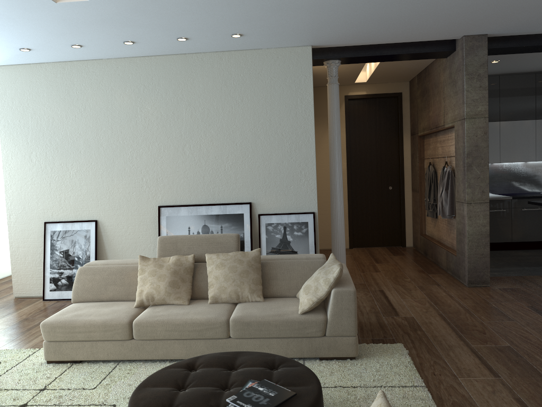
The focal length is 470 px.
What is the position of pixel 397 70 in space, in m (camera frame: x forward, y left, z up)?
(7.41, -1.99, 2.09)

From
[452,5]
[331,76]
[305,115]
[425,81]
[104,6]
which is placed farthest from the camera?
[425,81]

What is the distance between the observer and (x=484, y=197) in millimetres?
5625

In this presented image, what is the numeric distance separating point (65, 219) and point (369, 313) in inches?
156

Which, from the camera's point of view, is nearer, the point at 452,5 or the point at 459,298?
the point at 452,5

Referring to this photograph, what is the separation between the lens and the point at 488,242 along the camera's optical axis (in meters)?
5.66

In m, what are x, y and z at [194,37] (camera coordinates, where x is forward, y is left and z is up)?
(5.10, 0.83, 1.80)

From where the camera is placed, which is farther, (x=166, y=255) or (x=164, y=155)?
(x=164, y=155)

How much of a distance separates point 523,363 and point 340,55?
4.01 meters

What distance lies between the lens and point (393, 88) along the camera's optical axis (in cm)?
844

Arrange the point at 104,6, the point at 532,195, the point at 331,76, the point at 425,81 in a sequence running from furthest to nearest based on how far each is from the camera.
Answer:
the point at 532,195 > the point at 425,81 > the point at 331,76 > the point at 104,6

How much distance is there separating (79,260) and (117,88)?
2.22 metres

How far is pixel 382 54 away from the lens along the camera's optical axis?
231 inches

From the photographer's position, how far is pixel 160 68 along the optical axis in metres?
5.80

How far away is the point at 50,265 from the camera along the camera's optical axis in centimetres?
599

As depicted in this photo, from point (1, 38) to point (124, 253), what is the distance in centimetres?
277

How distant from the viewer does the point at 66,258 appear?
5977 millimetres

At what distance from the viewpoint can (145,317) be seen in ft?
12.5

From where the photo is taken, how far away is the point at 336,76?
6.07 metres

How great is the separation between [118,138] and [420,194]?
4995 mm

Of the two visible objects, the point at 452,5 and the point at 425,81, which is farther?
the point at 425,81

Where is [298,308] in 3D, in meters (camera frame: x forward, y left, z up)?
(3.82, -0.23, -0.86)

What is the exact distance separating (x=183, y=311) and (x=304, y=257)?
123 cm
